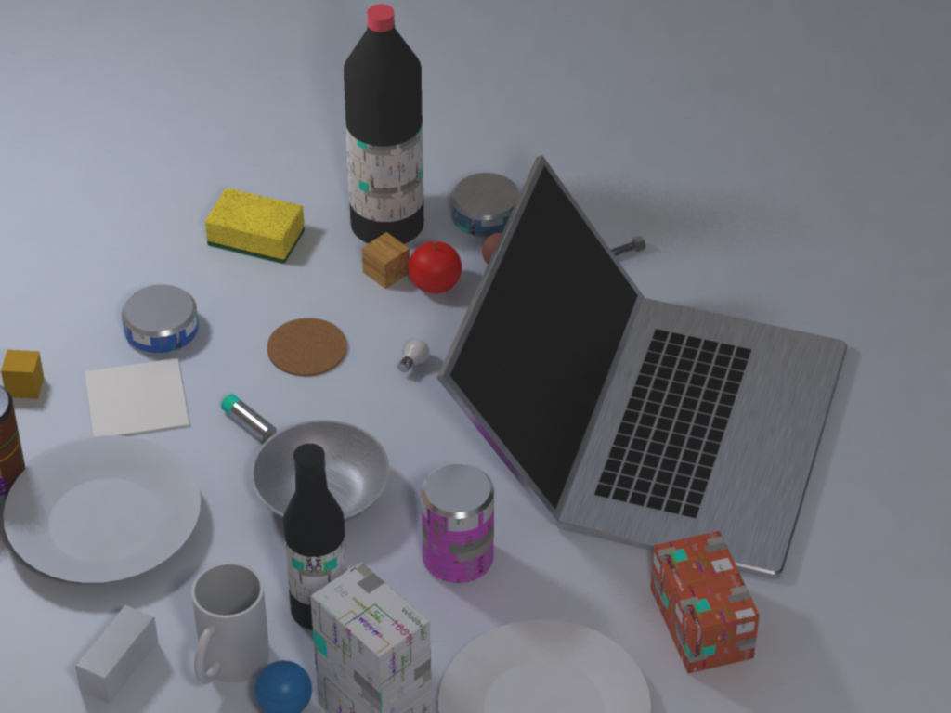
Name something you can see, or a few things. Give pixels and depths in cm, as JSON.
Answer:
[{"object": "can", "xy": [483, 203], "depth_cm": 286.0}]

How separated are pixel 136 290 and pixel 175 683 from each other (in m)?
0.576

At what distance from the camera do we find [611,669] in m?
2.403

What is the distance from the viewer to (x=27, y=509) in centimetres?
254.8

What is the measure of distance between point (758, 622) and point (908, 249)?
65.4cm

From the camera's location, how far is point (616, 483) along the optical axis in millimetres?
2578

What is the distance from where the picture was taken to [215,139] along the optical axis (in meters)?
2.996

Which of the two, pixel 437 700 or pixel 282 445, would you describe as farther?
pixel 282 445

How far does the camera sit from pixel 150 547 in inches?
99.21

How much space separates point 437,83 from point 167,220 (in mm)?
414

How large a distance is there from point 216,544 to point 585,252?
53.1 cm

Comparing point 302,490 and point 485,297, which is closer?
point 302,490

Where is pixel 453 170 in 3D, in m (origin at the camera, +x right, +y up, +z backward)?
(-0.027, 0.227, -2.956)

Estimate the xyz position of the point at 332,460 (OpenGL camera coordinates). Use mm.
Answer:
(-155, -113, -2607)

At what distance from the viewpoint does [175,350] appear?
2.729 metres

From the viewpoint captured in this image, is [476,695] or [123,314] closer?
[476,695]

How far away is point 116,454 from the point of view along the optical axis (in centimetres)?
260.2

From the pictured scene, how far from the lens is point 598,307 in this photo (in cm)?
269.8
